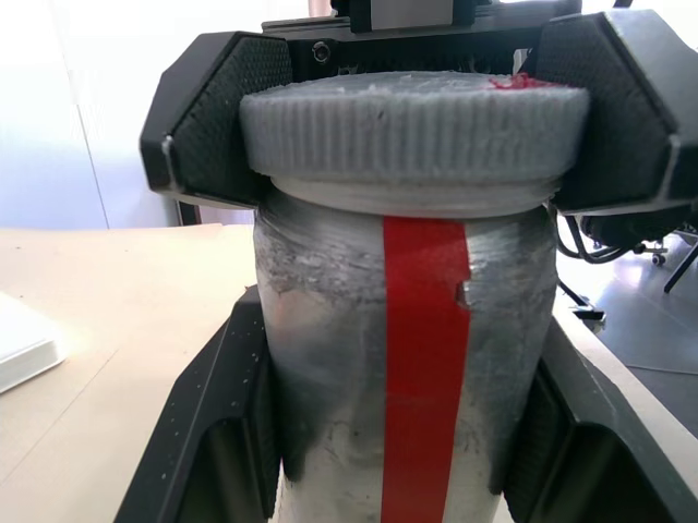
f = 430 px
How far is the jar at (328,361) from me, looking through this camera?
about 2.3 inches
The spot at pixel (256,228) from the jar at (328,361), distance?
about 0.9 inches
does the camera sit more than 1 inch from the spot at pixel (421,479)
yes
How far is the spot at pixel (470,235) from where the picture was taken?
about 2.2 inches
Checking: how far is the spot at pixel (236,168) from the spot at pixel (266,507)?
about 2.1 inches
